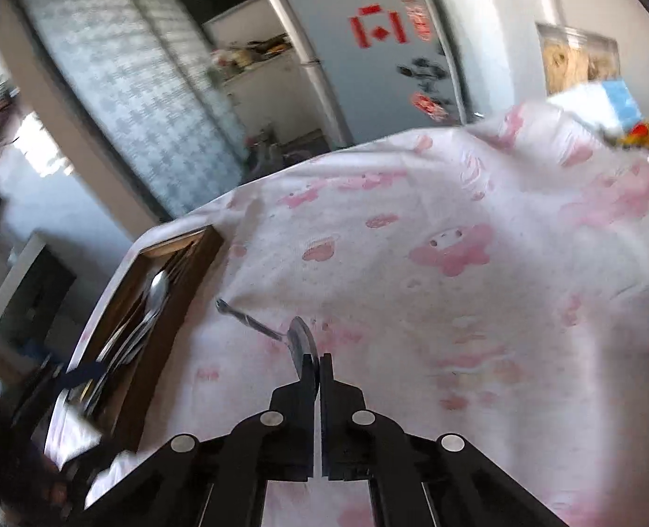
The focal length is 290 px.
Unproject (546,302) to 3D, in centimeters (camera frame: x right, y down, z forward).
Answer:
(14.3, 2.1, 14.3)

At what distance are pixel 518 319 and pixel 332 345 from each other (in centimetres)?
12.5

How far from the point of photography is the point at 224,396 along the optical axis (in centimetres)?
19.3

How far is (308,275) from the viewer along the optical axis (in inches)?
9.68

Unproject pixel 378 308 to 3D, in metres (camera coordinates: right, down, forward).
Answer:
(0.037, 0.031, 0.196)

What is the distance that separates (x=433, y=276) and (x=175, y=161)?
123.5 centimetres

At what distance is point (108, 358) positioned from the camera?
9.74 inches

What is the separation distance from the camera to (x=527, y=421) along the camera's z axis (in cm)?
10.6

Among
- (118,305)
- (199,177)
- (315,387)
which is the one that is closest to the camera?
(315,387)

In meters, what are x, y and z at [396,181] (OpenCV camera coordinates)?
(0.076, -0.087, 0.289)

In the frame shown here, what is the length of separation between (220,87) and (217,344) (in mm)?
2134

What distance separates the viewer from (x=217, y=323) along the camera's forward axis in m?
0.251

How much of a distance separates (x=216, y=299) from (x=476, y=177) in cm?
27.9

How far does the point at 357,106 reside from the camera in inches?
28.82

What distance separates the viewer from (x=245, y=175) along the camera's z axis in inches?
68.15

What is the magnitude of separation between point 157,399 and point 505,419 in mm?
276

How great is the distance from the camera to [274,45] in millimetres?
1643

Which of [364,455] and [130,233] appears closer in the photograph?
[364,455]

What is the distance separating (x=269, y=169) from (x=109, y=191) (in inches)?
44.54

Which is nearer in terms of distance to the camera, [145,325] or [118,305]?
[145,325]

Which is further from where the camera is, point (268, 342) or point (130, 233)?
point (130, 233)

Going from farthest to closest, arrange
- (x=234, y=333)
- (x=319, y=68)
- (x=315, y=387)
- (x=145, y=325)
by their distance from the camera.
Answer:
(x=319, y=68) → (x=145, y=325) → (x=234, y=333) → (x=315, y=387)

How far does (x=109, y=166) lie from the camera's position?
68.3cm
